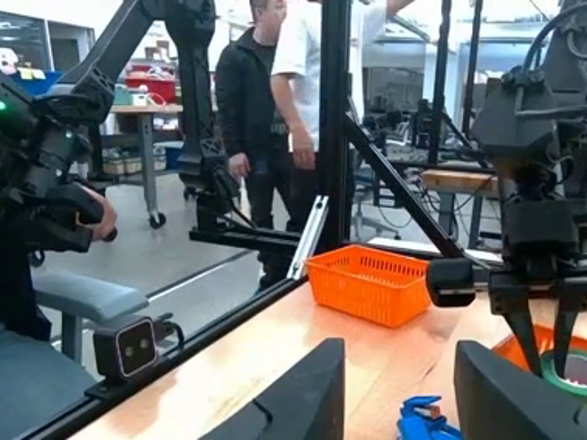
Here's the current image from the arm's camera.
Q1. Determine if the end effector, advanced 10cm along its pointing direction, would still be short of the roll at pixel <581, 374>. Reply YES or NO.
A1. YES.

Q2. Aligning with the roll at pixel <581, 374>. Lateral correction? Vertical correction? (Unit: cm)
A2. Adjust 16.5cm right and 15.4cm down.

